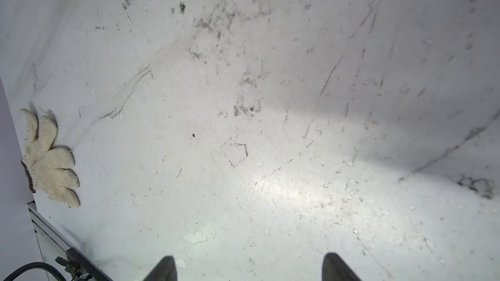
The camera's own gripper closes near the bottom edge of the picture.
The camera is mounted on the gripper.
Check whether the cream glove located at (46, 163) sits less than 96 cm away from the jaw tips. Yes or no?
Yes

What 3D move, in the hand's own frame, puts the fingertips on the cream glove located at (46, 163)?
34.3 cm left, 12.0 cm down and 26.2 cm forward

